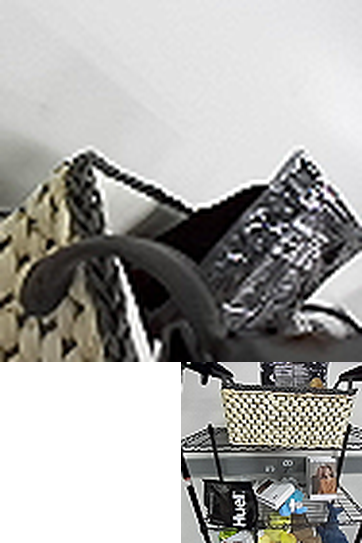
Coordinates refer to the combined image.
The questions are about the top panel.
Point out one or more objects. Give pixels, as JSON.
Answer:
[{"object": "bag", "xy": [286, 240]}, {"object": "basket", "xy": [9, 298]}]

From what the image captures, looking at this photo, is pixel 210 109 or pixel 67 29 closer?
pixel 67 29

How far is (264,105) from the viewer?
66.0cm

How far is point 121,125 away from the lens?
1.693 ft

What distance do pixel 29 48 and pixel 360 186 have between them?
1.170m

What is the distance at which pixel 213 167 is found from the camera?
725 millimetres

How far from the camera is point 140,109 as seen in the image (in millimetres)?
515

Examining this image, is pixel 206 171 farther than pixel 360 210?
No

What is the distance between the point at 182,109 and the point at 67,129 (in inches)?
7.47

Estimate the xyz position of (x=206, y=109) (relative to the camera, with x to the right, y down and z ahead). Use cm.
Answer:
(4.0, -11.8, 58.8)

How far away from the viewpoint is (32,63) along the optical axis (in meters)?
0.376

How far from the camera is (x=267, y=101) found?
2.161 ft

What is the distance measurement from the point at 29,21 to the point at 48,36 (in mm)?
26

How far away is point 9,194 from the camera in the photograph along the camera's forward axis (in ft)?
1.597

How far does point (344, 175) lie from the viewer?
1097 millimetres

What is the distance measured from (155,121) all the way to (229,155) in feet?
0.740

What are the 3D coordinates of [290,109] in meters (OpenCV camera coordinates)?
(0.209, -0.138, 0.710)

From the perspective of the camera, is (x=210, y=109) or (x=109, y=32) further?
(x=210, y=109)
